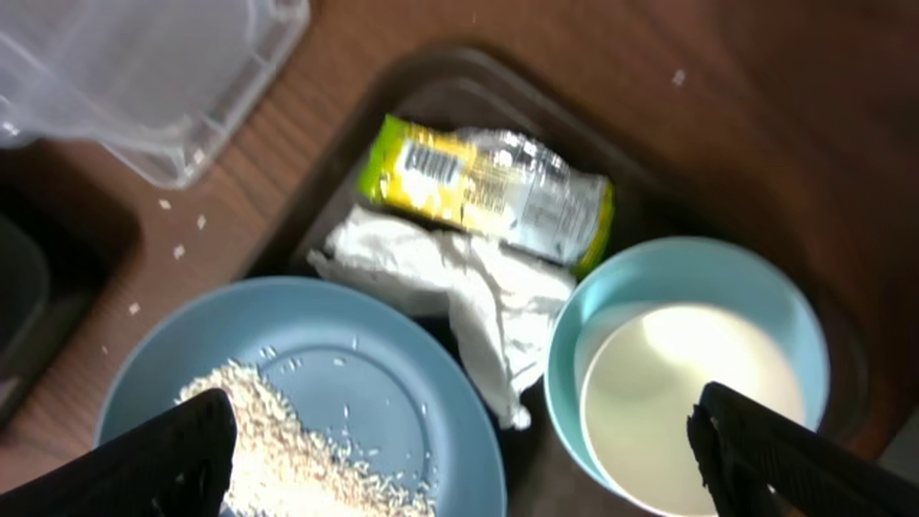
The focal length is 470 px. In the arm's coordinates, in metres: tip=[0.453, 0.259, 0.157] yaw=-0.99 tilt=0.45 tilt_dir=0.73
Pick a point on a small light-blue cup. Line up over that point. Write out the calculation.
Small light-blue cup: at (675, 270)
Going straight down, the gripper lands at: (476, 330)
Error right in the image ≈ 0.088 m
Error up in the image ≈ 0.031 m
Image right, in the arm's axes = (cos(yaw), sin(yaw)) = (cos(-0.99), sin(-0.99)) = (0.549, -0.836)
Image up, in the arm's axes = (-sin(yaw), cos(yaw)) = (0.836, 0.549)
Move = error right × image right + error up × image up = 0.088 × (0.549, -0.836) + 0.031 × (0.836, 0.549) = (0.074, -0.057) m
Goal = tip + move = (0.453, 0.259) + (0.074, -0.057) = (0.527, 0.202) m
Distance to move = √(0.074² + (-0.057)²) = 0.093 m
Already lined up (within 0.02 m)? 0.093 ≥ 0.02, so no
